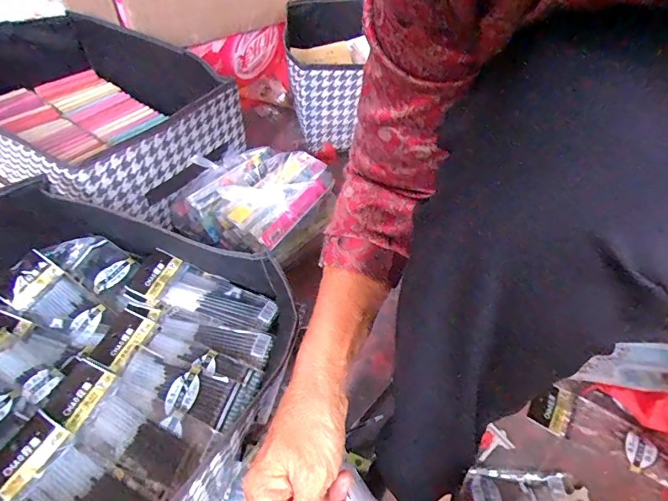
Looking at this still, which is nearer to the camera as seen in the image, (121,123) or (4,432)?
(4,432)

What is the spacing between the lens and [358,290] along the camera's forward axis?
0.304m

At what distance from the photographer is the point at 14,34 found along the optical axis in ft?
2.307

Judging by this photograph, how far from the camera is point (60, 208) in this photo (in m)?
0.487

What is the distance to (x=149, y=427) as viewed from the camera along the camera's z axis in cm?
39.9

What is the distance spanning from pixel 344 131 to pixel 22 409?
636 millimetres

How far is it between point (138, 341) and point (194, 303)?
74 mm

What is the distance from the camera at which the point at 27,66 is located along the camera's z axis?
789mm

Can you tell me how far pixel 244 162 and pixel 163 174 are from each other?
0.407ft

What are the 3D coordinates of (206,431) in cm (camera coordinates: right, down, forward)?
(-12.6, 17.9, 39.5)

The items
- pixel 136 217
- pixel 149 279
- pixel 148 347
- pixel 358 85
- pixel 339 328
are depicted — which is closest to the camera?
pixel 339 328

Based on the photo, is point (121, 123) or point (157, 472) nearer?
point (157, 472)

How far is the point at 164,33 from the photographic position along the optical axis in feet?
2.668

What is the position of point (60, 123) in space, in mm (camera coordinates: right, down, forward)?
(-465, -216, 679)

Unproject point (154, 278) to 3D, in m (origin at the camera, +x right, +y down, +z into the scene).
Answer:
(-0.225, 0.035, 0.501)

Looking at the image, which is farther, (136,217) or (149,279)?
(136,217)

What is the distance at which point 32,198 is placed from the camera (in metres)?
0.459

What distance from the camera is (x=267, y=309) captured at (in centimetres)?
50.1

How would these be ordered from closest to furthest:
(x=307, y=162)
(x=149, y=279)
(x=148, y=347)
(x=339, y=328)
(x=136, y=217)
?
1. (x=339, y=328)
2. (x=148, y=347)
3. (x=149, y=279)
4. (x=136, y=217)
5. (x=307, y=162)

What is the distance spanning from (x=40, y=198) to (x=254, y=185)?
10.19 inches

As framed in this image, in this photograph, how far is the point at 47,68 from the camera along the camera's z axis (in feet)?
2.702

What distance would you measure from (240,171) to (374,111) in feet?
1.268

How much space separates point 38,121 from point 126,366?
500mm
